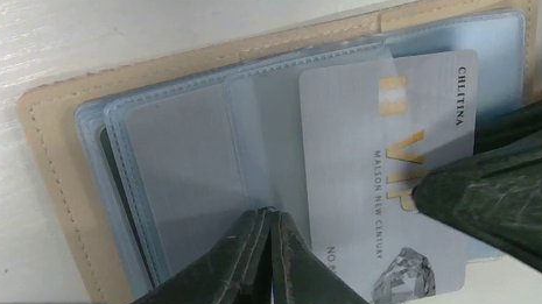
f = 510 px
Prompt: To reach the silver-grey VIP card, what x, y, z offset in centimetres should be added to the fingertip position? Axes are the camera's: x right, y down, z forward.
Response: (3.5, -3.1, -0.4)

